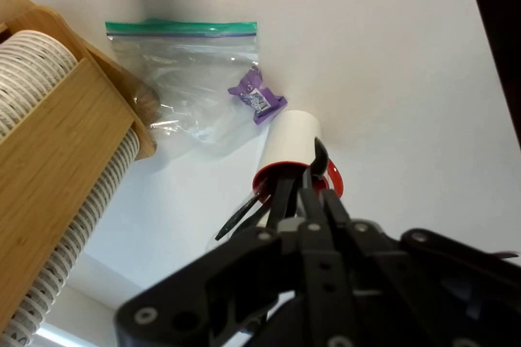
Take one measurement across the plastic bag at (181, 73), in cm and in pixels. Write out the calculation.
Actual size ~ 14.3 cm
Edge pixels: (181, 22), (182, 132)
Apparent size = sqrt((182 - 181)**2 + (132 - 22)**2) = 110 px
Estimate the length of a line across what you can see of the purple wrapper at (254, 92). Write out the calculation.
Actual size ~ 6.2 cm
Edge pixels: (241, 78), (274, 115)
Apparent size = sqrt((274 - 241)**2 + (115 - 78)**2) = 50 px
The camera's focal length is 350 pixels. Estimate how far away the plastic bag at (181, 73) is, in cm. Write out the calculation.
Distance = focal length * actual size / apparent size = 350 * 14.3 / 110 = 45.5 cm
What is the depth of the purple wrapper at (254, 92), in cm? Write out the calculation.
Distance = focal length * actual size / apparent size = 350 * 6.2 / 50 = 43.4 cm
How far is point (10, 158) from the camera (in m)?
0.30
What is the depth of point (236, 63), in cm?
41.9
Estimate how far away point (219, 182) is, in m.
0.57
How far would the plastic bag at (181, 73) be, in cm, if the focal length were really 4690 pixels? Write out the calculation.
Distance = focal length * actual size / apparent size = 4690 * 14.3 / 110 = 609.7 cm
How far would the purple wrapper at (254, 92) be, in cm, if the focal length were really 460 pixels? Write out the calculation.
Distance = focal length * actual size / apparent size = 460 * 6.2 / 50 = 57.0 cm
